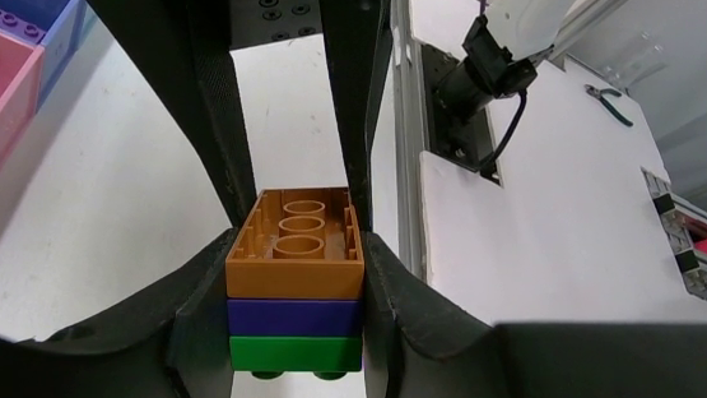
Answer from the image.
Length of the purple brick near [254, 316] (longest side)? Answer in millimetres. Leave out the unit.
31

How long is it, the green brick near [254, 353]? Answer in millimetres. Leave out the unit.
31

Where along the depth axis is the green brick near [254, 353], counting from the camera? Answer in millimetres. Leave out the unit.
119

